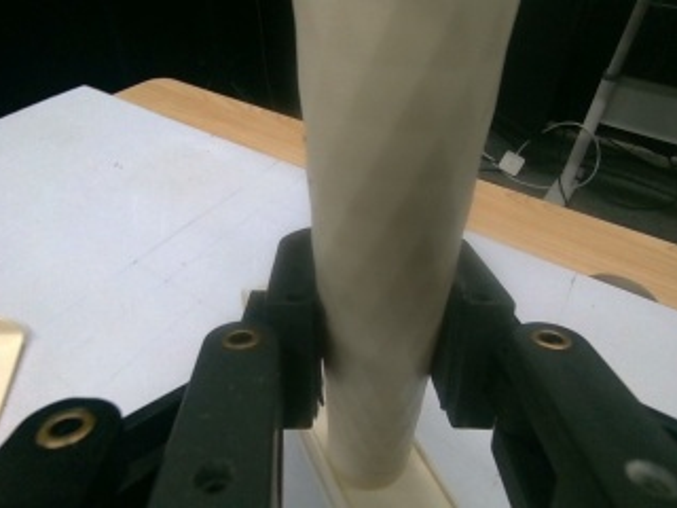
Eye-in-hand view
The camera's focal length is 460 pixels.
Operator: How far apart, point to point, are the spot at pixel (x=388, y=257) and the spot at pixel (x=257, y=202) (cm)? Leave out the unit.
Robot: 29
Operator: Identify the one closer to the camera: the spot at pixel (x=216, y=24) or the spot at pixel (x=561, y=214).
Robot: spot at pixel (x=561, y=214)
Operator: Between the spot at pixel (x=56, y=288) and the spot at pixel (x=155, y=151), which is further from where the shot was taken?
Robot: spot at pixel (x=155, y=151)
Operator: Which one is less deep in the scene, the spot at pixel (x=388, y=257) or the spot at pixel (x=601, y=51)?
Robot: spot at pixel (x=388, y=257)
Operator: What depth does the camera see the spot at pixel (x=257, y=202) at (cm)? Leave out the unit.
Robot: 34
